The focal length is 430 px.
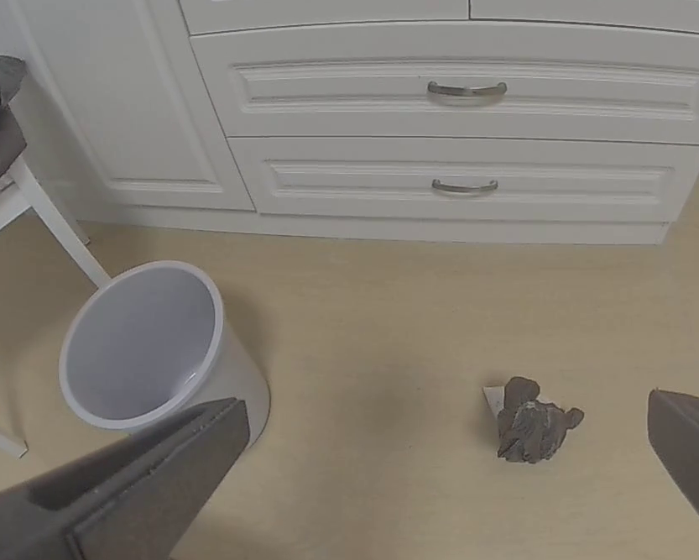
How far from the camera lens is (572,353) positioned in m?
0.65

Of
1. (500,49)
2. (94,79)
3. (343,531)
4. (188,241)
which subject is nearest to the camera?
(500,49)

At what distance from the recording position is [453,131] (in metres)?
0.60

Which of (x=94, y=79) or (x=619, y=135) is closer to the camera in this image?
(x=619, y=135)

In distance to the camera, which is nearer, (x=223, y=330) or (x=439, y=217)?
(x=223, y=330)

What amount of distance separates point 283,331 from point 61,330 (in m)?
0.49

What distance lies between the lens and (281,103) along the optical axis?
2.065ft

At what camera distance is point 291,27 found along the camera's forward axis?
0.52m

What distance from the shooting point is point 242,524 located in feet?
1.98

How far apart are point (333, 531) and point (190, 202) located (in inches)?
25.52

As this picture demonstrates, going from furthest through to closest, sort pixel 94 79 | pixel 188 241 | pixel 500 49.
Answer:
pixel 188 241 → pixel 94 79 → pixel 500 49

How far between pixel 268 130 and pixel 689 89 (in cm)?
64.5

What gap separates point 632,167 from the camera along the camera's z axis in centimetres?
57.6

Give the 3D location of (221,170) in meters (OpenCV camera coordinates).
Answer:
(-0.237, -0.192, 0.778)

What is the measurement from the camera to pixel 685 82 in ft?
1.43

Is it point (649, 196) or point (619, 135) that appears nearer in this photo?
point (619, 135)

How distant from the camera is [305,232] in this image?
34.60 inches

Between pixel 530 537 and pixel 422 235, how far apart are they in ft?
1.75

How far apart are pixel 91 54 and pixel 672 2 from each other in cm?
87.1

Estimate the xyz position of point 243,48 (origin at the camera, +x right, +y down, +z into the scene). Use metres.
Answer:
(-0.161, -0.317, 0.559)

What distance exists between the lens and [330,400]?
2.267 ft

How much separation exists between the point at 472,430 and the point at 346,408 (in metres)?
0.19

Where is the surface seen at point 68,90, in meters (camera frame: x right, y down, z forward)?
(-0.532, -0.314, 0.694)
